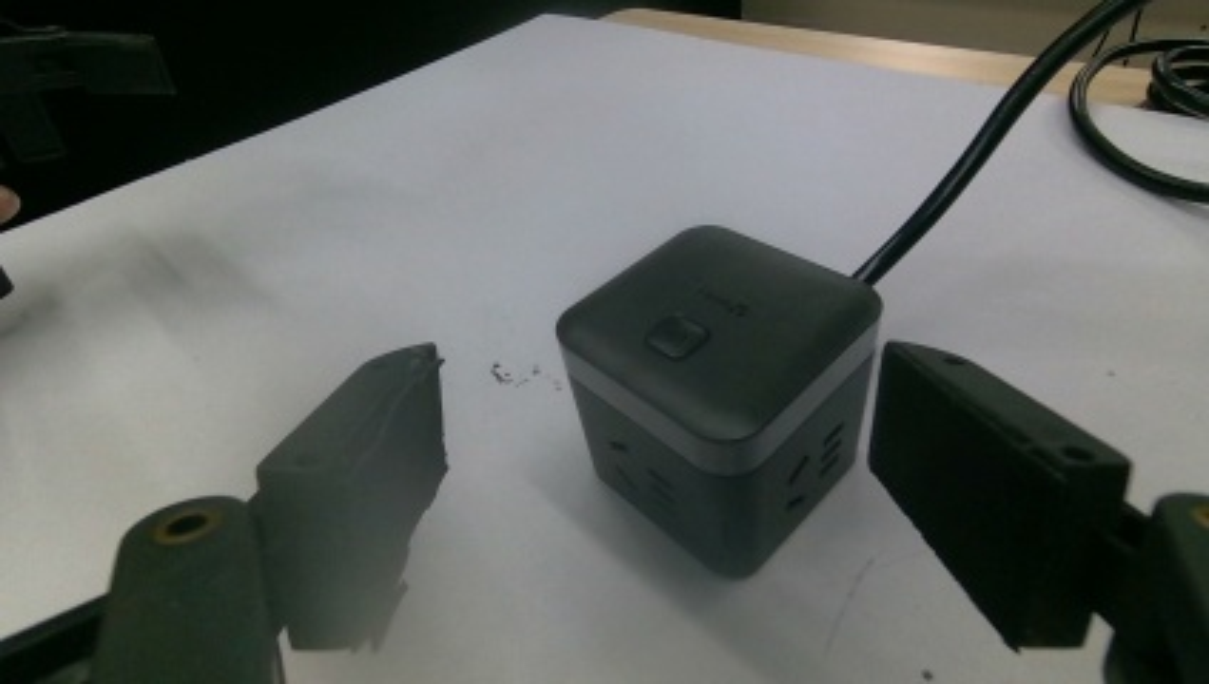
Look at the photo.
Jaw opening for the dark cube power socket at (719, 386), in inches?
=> Looks like 3.1 inches.
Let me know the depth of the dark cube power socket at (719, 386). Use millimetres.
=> The dark cube power socket at (719, 386) sits about 126 millimetres away.
